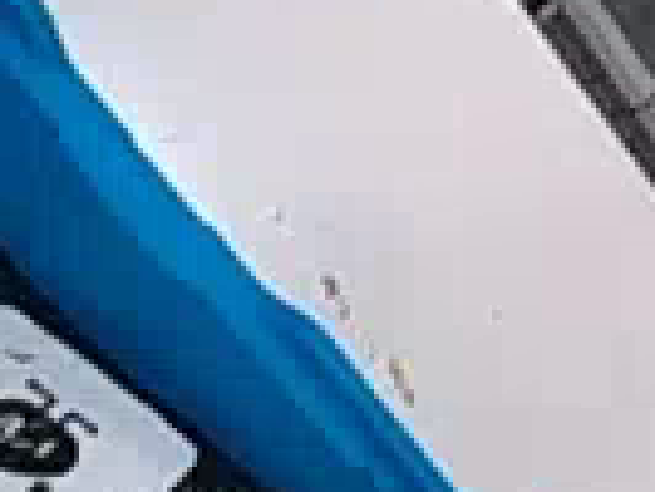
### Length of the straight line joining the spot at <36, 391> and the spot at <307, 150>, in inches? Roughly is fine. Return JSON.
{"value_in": 5}

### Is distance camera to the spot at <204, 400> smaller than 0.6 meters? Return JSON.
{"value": true}

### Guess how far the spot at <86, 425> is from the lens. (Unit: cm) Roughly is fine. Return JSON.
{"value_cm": 26}

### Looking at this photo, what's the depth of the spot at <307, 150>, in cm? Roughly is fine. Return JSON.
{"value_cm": 36}

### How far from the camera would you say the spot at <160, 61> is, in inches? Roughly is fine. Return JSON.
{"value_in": 13}

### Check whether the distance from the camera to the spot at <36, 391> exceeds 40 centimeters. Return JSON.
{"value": false}

